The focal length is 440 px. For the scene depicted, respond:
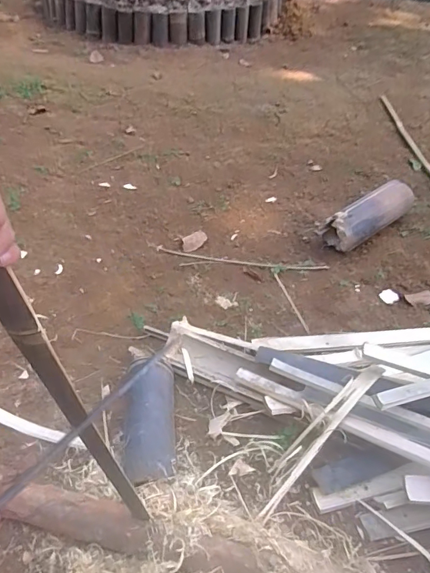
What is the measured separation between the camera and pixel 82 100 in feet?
5.878

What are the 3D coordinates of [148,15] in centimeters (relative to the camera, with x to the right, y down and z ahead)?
(-34.6, -137.1, 234.9)

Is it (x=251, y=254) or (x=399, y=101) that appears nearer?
(x=251, y=254)

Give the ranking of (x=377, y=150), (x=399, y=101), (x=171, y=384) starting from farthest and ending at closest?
1. (x=399, y=101)
2. (x=377, y=150)
3. (x=171, y=384)

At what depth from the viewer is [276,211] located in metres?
1.373

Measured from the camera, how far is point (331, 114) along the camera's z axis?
1.958 meters

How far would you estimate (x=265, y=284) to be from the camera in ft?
3.753

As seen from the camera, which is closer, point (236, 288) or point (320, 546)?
point (320, 546)

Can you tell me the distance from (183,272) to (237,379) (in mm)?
375

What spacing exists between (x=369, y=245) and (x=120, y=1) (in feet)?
6.850

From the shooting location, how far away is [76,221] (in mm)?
1235

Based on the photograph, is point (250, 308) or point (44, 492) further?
point (250, 308)

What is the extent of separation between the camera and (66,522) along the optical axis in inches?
23.48

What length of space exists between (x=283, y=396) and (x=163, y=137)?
1207mm

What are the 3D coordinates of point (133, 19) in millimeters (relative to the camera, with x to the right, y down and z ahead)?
(-420, -1350, 2335)

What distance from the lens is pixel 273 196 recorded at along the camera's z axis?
1425 millimetres

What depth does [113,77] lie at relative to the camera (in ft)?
6.707

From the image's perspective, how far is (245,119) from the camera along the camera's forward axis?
186.1cm

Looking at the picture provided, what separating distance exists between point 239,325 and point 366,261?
45.5cm

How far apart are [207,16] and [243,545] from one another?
2501 millimetres

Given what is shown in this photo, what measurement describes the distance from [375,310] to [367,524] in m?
0.550

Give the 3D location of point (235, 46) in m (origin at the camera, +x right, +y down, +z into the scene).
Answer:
(0.097, -1.257, 2.458)

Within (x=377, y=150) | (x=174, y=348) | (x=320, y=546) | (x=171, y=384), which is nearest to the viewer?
(x=320, y=546)
